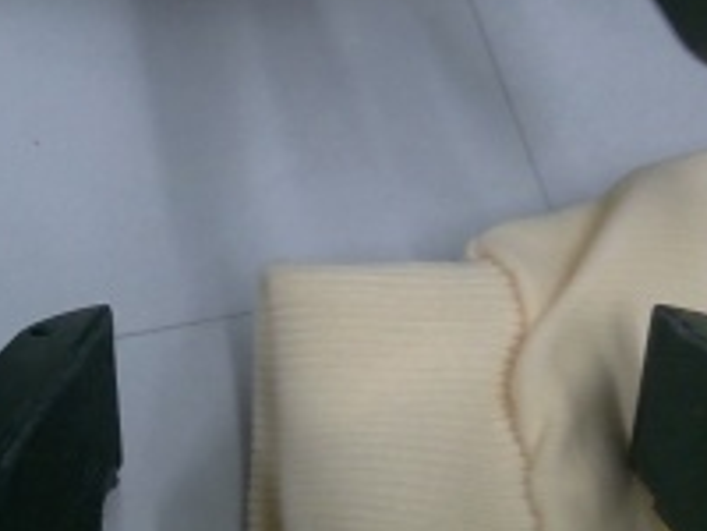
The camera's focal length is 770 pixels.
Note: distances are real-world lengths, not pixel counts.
need distance pixel 457,143 to pixel 659,430
approximately 0.069 metres

need distance pixel 160,47 to pixel 408,115
approximately 0.050 metres

need distance pixel 609,490 to pixel 182,228
approximately 0.079 metres

What distance separates pixel 408,115 from the camera?
approximately 0.142 metres

Which is further into the scene, pixel 659,430 or pixel 457,143?
pixel 457,143

Give the depth of pixel 609,490 relative to the camera.
approximately 0.088 metres

How far does pixel 160,47 lie from the point of view of this shot?
approximately 0.149 metres

Camera distance of pixel 266,30?
approximately 0.151 metres

